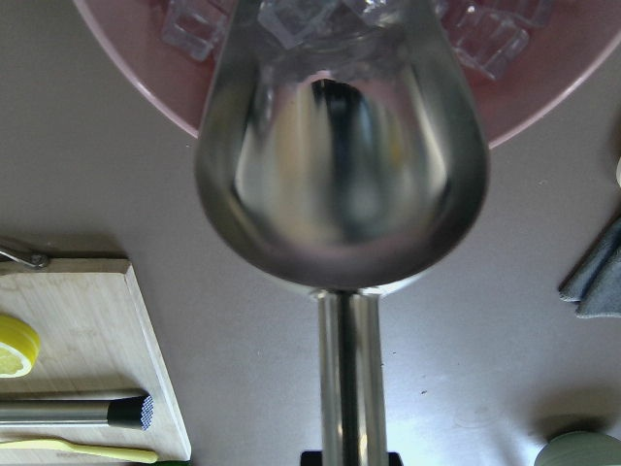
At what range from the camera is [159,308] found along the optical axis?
0.389m

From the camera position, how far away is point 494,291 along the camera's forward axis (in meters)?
0.390

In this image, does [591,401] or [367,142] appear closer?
[367,142]

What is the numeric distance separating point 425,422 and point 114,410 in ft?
1.148

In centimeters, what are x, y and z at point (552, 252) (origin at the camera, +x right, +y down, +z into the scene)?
(19.5, 1.7, 36.3)

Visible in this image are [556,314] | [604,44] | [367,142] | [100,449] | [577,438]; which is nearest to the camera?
[367,142]

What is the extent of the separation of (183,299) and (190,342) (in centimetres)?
6.1

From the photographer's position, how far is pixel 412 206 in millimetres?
142

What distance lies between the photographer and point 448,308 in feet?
1.322

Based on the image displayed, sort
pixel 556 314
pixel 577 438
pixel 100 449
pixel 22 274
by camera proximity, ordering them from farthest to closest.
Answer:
1. pixel 577 438
2. pixel 100 449
3. pixel 556 314
4. pixel 22 274

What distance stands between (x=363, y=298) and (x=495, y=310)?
33.7cm

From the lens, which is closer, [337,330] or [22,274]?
[337,330]

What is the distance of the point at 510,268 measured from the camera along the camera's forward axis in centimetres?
37.3

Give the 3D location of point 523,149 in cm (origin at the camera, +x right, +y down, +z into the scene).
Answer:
(14.1, -5.4, 29.9)

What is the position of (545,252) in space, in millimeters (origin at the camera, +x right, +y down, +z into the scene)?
(189, 17, 363)

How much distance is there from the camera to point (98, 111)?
0.891 feet

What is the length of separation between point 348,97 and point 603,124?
0.771ft

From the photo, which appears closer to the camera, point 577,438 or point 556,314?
point 556,314

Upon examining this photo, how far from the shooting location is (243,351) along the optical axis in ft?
1.426

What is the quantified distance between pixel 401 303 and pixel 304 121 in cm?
29.2

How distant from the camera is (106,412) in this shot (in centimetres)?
42.9

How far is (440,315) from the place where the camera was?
16.09 inches

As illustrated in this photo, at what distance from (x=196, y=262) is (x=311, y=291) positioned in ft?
0.820
